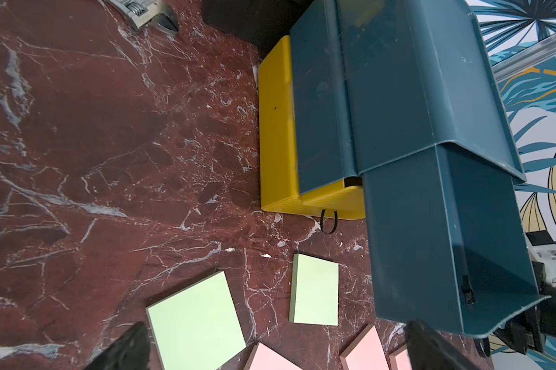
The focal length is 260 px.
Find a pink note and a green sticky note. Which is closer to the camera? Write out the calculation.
Pink note: at (363, 358), depth ≈ 36.9 cm
Green sticky note: at (197, 331), depth ≈ 25.1 cm
Comparison: 25.1 < 36.9
Closer to the camera: green sticky note
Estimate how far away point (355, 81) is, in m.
0.23
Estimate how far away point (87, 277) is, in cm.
21.9
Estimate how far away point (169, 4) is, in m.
0.33
